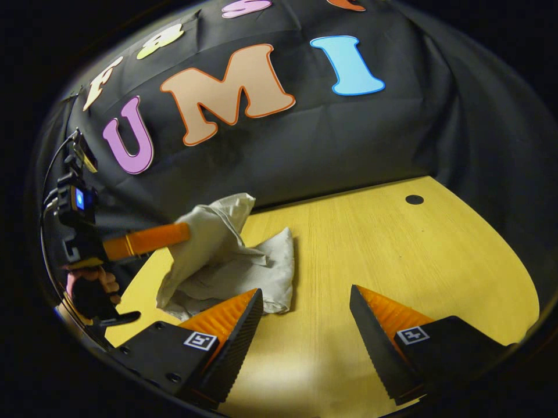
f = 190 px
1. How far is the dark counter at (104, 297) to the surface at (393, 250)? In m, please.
not in view
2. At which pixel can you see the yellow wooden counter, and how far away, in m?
(395, 244), 0.335 metres
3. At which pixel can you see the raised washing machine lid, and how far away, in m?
not in frame
